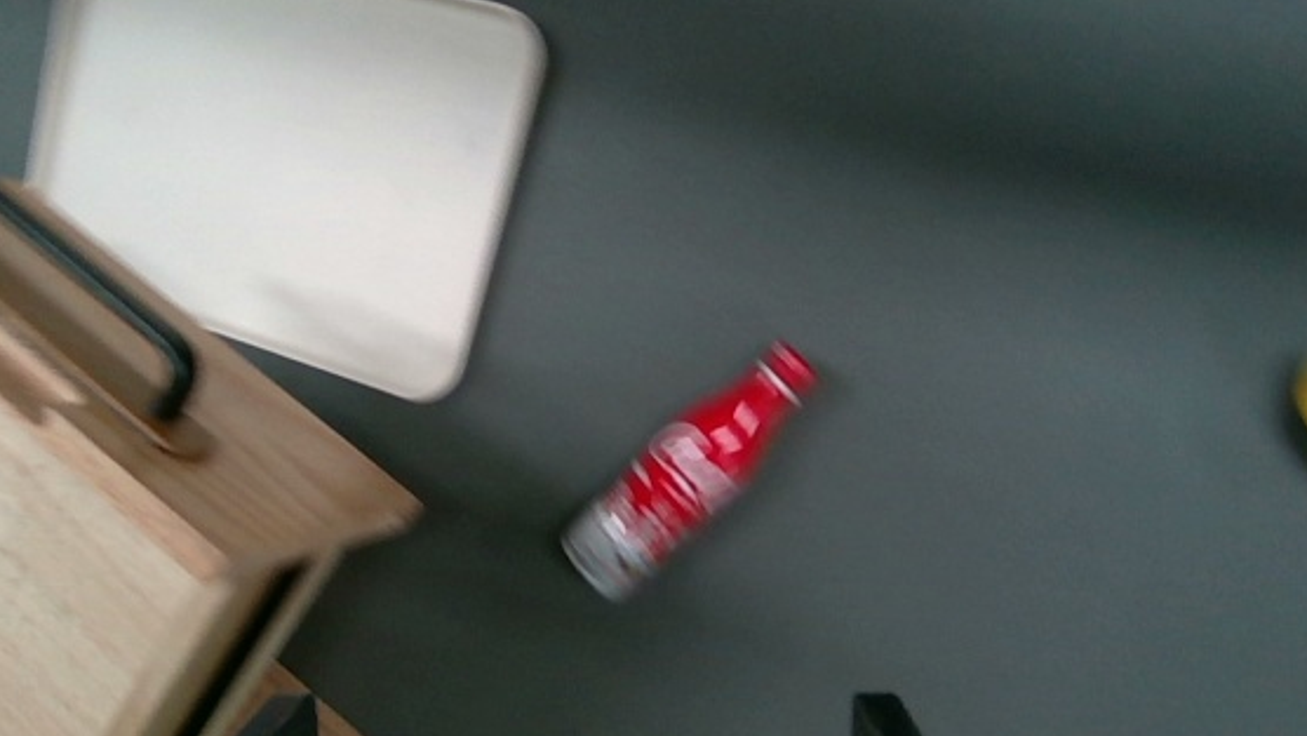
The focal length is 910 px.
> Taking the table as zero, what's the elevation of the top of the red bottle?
It reaches 49mm.
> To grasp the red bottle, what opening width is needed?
Close to 58mm.
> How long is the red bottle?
It comes to about 186mm.
